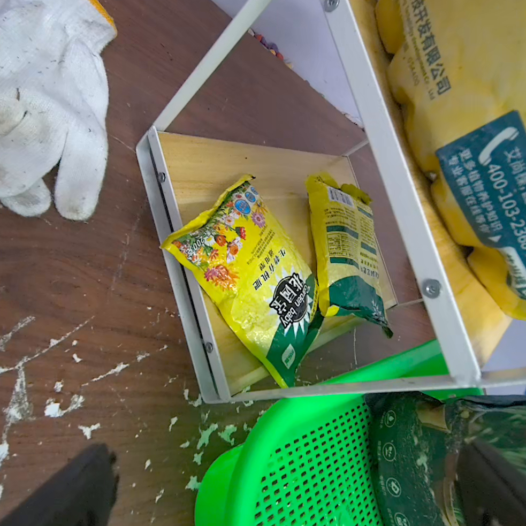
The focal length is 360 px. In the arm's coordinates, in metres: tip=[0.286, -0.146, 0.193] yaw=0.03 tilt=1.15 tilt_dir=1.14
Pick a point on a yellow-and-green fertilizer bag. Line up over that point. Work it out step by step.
Yellow-and-green fertilizer bag: pixel (235, 247)
Going straight down, the gripper lands at: (60, 463)
Gap right in the picture ≈ 0.065 m
Gap up in the picture ≈ 0.131 m
Picture right, in the arm's axes = (cos(yaw), sin(yaw)) = (cos(0.03), sin(0.03)) = (1.000, 0.030)
Picture up, in the arm's axes = (-sin(yaw), cos(yaw)) = (-0.030, 1.000)
Move = gap right · picture right + gap up · picture up = 0.065 · (1.000, 0.030) + 0.131 · (-0.030, 1.000) = (0.061, 0.133) m
New position = tip + move = (0.286, -0.146) + (0.061, 0.133) = (0.347, -0.013) m
Distance to move = √(0.061² + 0.133²) = 0.146 m
Lined up before moving (within 0.02 m)? 0.146 ≥ 0.02, so no
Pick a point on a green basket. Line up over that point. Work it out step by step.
Green basket: pixel (288, 521)
Going straight down, the gripper lands at: (60, 463)
Gap right in the picture ≈ 0.177 m
Gap up in the picture ≈ -0.040 m
Picture right, in the arm's axes = (cos(yaw), sin(yaw)) = (cos(0.03), sin(0.03)) = (1.000, 0.030)
Picture up, in the arm's axes = (-sin(yaw), cos(yaw)) = (-0.030, 1.000)
Move = gap right · picture right + gap up · picture up = 0.177 · (1.000, 0.030) + (-0.040) · (-0.030, 1.000) = (0.178, -0.035) m
New position = tip + move = (0.286, -0.146) + (0.178, -0.035) = (0.464, -0.181) m
Distance to move = √(0.178² + (-0.035)²) = 0.181 m
Lined up before moving (within 0.02 m)? 0.181 ≥ 0.02, so no
